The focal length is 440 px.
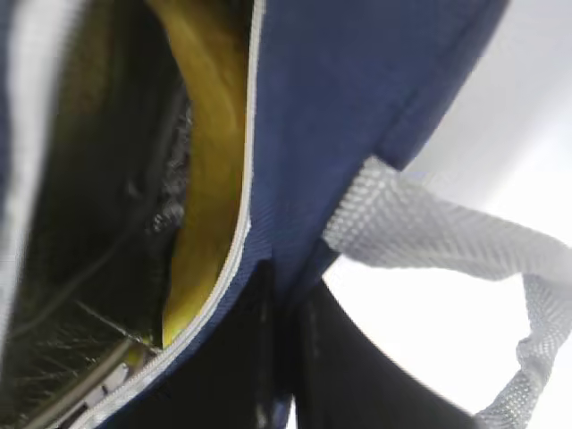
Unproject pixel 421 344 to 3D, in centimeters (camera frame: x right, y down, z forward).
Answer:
(8.6, 9.5, 28.6)

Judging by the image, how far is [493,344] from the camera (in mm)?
265

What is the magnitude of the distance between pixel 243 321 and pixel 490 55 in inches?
8.61

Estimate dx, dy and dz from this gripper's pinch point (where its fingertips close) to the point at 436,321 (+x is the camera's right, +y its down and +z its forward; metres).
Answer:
(0.095, 0.053, 0.159)

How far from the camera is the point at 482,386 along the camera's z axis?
0.268 metres

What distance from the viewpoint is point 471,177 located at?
25.6cm

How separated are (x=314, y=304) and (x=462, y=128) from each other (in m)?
0.195

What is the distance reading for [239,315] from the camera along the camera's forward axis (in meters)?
0.088

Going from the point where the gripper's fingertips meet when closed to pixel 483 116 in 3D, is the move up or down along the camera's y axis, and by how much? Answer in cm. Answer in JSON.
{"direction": "up", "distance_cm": 7.1}

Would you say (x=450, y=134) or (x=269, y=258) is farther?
(x=450, y=134)

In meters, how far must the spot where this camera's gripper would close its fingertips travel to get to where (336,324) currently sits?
0.038

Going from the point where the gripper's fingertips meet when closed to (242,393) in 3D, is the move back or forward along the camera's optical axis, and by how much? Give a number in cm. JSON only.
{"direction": "back", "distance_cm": 5.8}

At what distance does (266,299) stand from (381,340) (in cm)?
22.5

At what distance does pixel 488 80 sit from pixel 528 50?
0.077 feet

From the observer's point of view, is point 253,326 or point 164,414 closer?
point 164,414

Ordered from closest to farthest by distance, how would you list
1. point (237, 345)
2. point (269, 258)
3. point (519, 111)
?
point (237, 345)
point (269, 258)
point (519, 111)

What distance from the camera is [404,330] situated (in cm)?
28.8

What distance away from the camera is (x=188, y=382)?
0.218 ft

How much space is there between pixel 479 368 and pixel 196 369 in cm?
25.0

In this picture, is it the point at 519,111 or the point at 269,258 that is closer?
the point at 269,258

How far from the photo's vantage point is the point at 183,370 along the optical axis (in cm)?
7.1

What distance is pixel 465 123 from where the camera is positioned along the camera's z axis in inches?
9.87

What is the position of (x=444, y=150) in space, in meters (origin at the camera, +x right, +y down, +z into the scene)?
(0.092, -0.028, 0.258)

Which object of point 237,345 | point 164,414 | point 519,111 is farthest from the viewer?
point 519,111

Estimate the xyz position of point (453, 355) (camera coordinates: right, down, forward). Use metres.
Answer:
(0.104, 0.099, 0.278)

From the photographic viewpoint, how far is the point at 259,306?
0.300 feet
